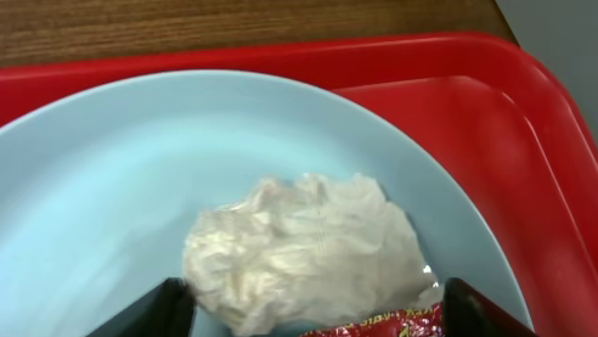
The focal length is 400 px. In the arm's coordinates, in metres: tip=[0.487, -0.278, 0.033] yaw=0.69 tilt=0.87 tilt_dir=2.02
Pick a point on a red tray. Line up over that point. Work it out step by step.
Red tray: at (456, 85)
Going straight down, the gripper lands at: (301, 301)
Error right in the image ≈ 0.076 m
Error up in the image ≈ 0.095 m
Image right, in the arm's axes = (cos(yaw), sin(yaw)) = (cos(0.69), sin(0.69)) = (0.771, 0.637)
Image up, in the arm's axes = (-sin(yaw), cos(yaw)) = (-0.637, 0.771)
Move = error right × image right + error up × image up = 0.076 × (0.771, 0.637) + 0.095 × (-0.637, 0.771) = (-0.002, 0.122) m
Target = tip + move = (0.487, -0.278) + (-0.002, 0.122) = (0.485, -0.156) m
Distance to move = √((-0.002)² + 0.122²) = 0.122 m
Lined up to begin with (within 0.02 m)? 0.122 ≥ 0.02, so no
